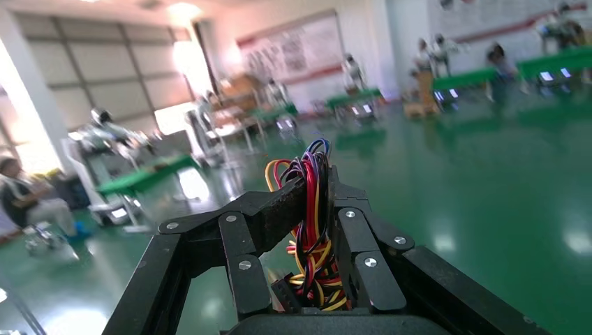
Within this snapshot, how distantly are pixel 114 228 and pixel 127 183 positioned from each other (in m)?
0.959

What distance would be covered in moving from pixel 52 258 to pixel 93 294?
5.170 ft

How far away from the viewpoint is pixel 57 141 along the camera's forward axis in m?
4.859

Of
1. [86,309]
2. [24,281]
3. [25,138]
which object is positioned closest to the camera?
[86,309]

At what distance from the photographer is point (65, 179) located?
4983 millimetres

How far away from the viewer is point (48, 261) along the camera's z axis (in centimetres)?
359.6

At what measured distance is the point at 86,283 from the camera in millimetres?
2869

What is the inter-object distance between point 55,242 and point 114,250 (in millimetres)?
1280

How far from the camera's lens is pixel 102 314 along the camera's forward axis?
7.681ft

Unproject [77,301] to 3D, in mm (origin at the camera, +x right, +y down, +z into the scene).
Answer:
(-1904, 1133, 2603)

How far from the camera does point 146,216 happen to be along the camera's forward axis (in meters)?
4.214

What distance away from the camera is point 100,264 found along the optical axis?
3138 millimetres

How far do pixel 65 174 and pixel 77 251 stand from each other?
2.038 m

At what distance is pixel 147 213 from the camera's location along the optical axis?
14.204 feet

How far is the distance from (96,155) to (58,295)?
189.9 centimetres

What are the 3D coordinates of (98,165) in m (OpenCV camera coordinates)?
(-2.683, -0.077, 4.049)

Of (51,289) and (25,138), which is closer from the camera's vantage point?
(51,289)

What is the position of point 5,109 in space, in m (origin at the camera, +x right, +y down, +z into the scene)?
(-4.618, -0.962, 4.771)

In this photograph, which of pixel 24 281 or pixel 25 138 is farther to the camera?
pixel 25 138

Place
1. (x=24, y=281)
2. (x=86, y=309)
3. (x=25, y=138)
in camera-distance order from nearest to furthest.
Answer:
(x=86, y=309)
(x=24, y=281)
(x=25, y=138)

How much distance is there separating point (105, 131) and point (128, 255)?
1.821 meters

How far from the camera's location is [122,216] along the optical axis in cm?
413.5
